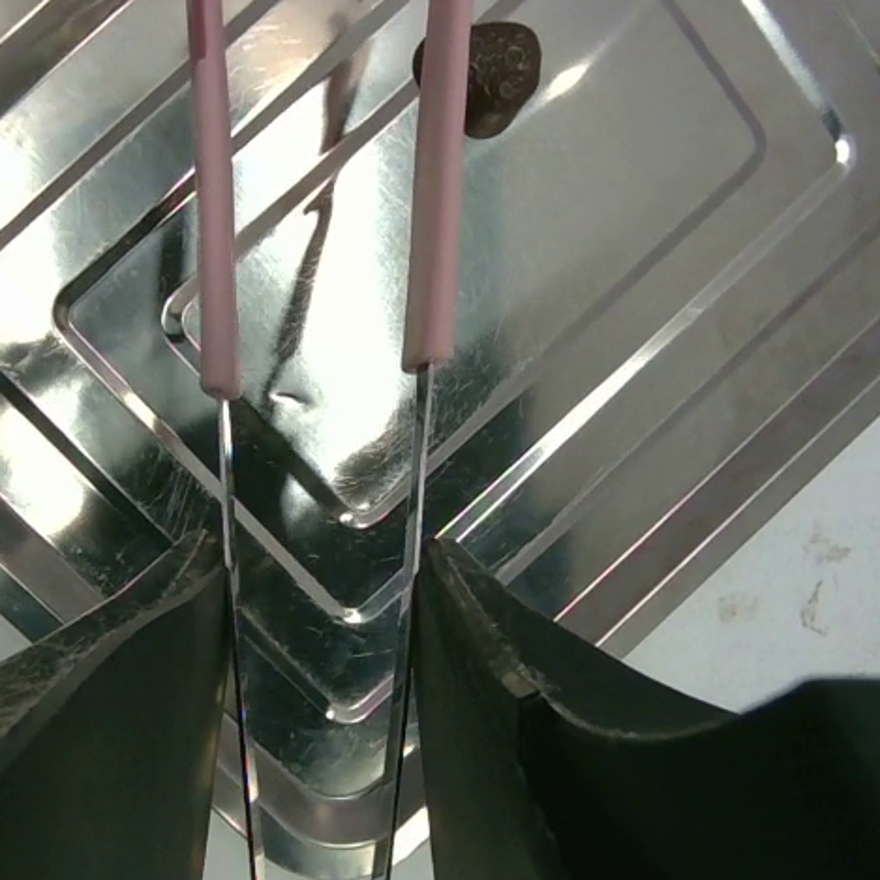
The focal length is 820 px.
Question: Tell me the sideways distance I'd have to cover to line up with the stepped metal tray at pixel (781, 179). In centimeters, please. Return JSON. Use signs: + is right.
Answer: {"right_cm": 14.3}

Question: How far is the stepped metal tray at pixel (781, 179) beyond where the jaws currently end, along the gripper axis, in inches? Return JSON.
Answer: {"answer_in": 5.7}

